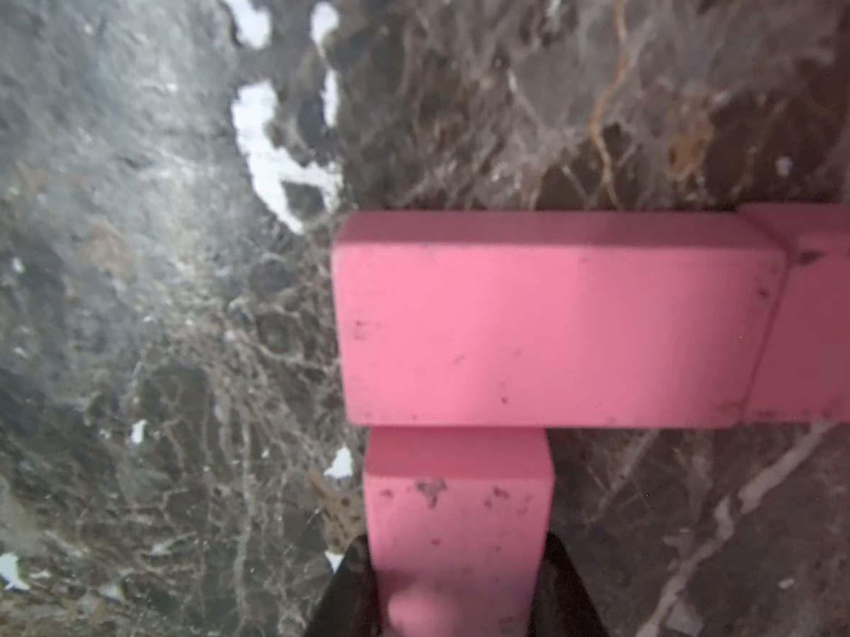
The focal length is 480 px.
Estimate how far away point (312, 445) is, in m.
0.096
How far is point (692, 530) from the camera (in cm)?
10.4
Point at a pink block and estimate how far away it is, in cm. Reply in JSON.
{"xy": [458, 510], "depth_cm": 7.5}
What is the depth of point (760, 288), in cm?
6.4
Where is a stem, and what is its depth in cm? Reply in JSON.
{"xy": [555, 317], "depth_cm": 6.7}
